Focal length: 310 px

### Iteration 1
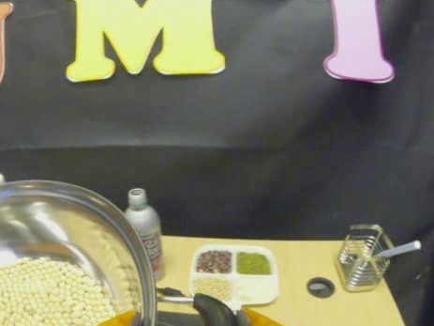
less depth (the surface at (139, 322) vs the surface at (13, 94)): the surface at (139, 322)
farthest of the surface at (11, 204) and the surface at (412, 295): the surface at (412, 295)
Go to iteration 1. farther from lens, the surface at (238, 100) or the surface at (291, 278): the surface at (238, 100)
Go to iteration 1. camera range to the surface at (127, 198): 742 millimetres

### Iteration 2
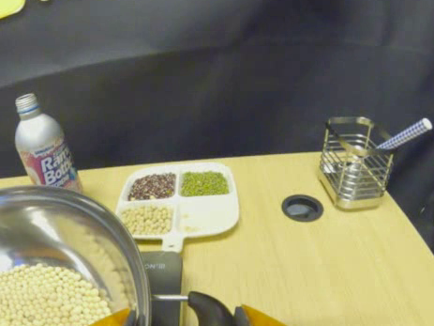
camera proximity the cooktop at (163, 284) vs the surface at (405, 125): the cooktop at (163, 284)
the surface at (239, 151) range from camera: 646 millimetres
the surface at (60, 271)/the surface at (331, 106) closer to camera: the surface at (60, 271)
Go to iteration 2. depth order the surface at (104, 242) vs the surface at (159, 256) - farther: the surface at (159, 256)
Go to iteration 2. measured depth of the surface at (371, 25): 501 millimetres
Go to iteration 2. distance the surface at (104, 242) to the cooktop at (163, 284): 69 millimetres
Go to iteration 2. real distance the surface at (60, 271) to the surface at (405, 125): 728 millimetres
